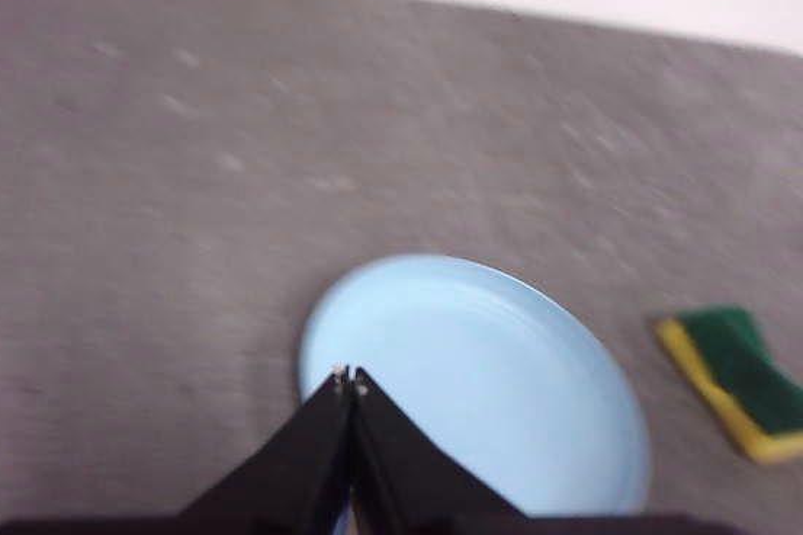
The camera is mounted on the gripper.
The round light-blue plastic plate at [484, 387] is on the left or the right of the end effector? right
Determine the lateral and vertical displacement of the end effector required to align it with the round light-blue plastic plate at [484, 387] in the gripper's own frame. 3.2 inches to the right, 5.4 inches down
